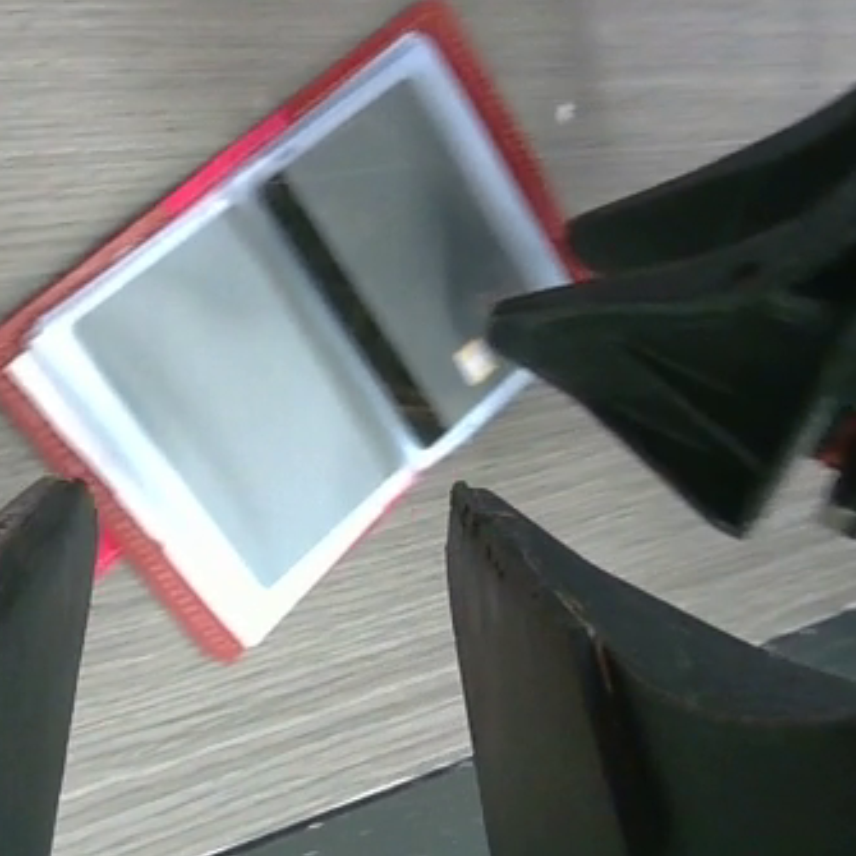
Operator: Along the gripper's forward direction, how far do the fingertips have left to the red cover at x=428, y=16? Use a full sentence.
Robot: The forward offset of the red cover at x=428, y=16 from the gripper's fingertips along the approach axis is 17.2 centimetres.
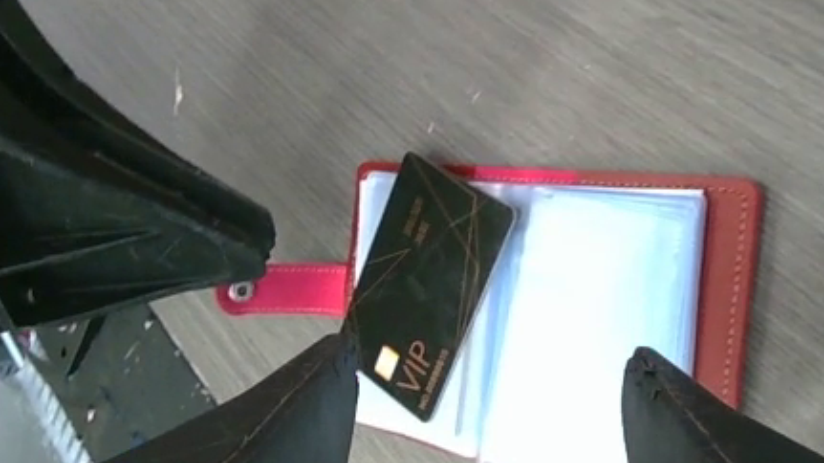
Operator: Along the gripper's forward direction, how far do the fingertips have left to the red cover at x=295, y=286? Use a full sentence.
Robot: The forward offset of the red cover at x=295, y=286 from the gripper's fingertips along the approach axis is 10.7 centimetres.
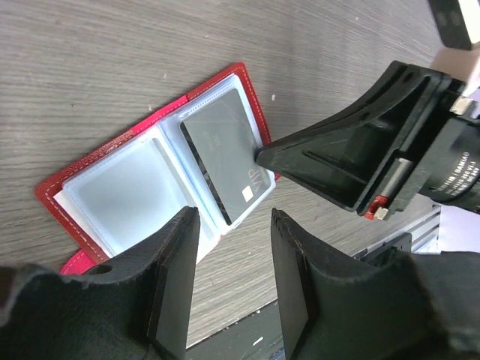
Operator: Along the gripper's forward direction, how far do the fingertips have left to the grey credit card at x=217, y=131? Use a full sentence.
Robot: The forward offset of the grey credit card at x=217, y=131 from the gripper's fingertips along the approach axis is 7.5 centimetres.
